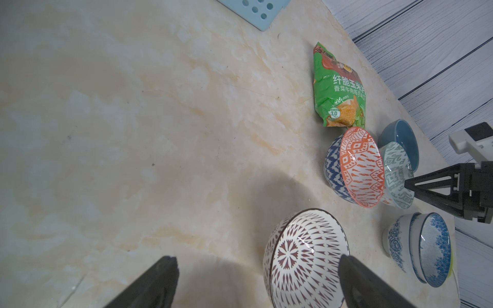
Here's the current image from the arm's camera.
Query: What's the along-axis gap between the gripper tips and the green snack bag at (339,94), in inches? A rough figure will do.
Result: Around 9in
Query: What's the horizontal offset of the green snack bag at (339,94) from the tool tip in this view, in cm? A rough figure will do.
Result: 15cm to the right
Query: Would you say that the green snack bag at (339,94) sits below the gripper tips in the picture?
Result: No
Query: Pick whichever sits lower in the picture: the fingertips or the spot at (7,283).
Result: The spot at (7,283)
